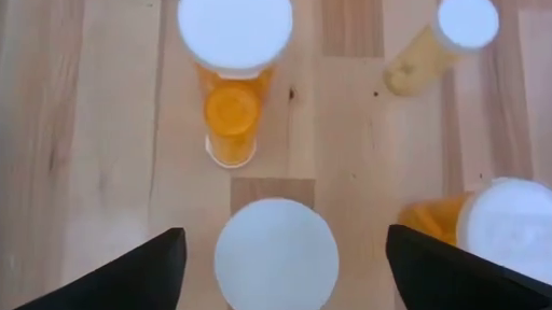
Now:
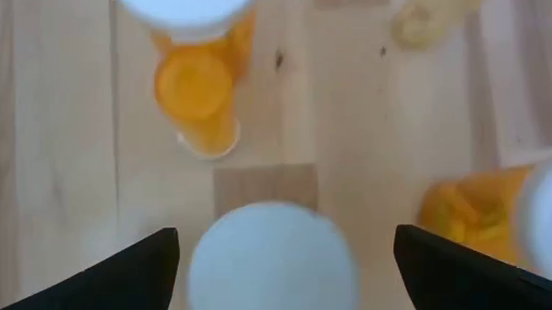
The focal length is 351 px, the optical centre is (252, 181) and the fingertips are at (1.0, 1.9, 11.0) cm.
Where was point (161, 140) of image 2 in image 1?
[192, 149]
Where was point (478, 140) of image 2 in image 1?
[447, 172]
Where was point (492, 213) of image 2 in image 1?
[449, 228]
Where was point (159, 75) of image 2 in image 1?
[207, 101]
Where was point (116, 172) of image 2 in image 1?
[152, 173]
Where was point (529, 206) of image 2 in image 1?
[467, 220]
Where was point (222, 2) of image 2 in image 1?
[259, 54]
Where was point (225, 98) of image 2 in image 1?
[253, 122]
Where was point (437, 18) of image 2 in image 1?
[417, 73]
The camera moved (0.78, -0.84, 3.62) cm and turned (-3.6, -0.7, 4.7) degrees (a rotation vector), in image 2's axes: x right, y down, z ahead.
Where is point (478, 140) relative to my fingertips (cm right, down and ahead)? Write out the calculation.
Same point in image 1: (447, 172)
Lens distortion: small
Without the rotation = (447, 172) rotated by (3.6, 0.7, -4.7) degrees = (451, 133)
Disparity in x = 451 − 478 = -27 px
Pixels from centre = 451 − 252 = 199 px
Depth = (focal length × move right − pixels from centre × move ahead) / disparity = (351 × 0.78 − 199 × 3.62) / (-27) = (273.78 − 720.38) / (-27) = -446.6 / (-27) = 16.5 cm
Right of the camera ≈ 10.8 cm
Down from the camera ≈ -1.9 cm
From the fingertips = (right, down, depth) − fingertips = (10.8, -1.9, 16.5) − (1.0, 1.9, 11.0) = (9.8, -3.8, 5.5) cm
Is that point where the fingertips would close? no
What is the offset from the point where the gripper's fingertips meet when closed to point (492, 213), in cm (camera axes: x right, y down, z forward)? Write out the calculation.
Same point in image 1: (449, 228)
Lens distortion: small
Without the rotation = (449, 228) rotated by (3.6, 0.7, -4.7) degrees = (456, 190)
Disparity in x = 456 − 492 = -36 px
Pixels from centre = 456 − 252 = 204 px
Depth = (focal length × move right − pixels from centre × move ahead) / disparity = (351 × 0.78 − 204 × 3.62) / (-36) = (273.78 − 738.48) / (-36) = -464.7 / (-36) = 12.9 cm
Right of the camera = (x − centre x) × depth / focal length = (492 − 252) × 12.9 / 351 = 8.8 cm
Down from the camera = (y − centre y) × depth / focal length = (213 − 181) × 12.9 / 351 = 1.2 cm
From the fingertips = (right, down, depth) − fingertips = (8.8, 1.2, 12.9) − (1.0, 1.9, 11.0) = (7.8, -0.7, 1.9) cm
Is that point where the fingertips would close? no
